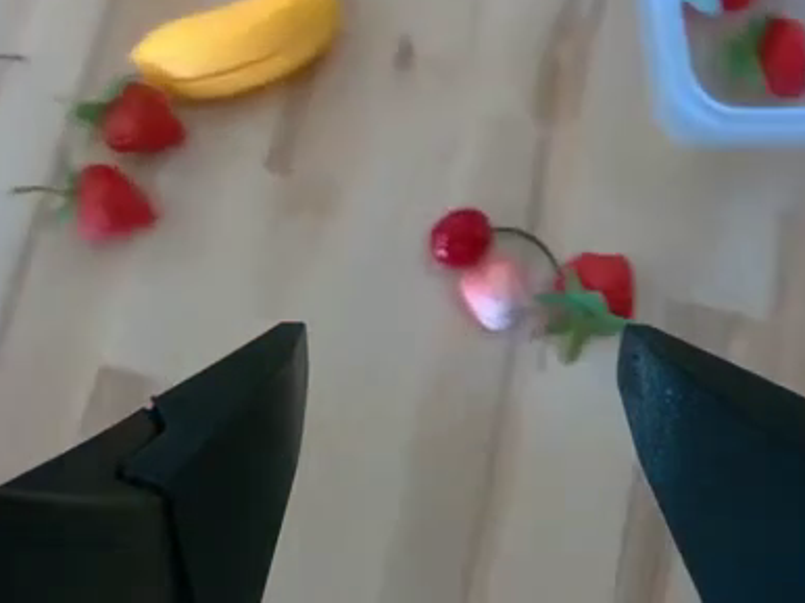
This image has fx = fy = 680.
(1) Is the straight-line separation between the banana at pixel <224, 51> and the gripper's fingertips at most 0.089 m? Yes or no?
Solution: no
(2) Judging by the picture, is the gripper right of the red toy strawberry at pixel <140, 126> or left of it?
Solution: right
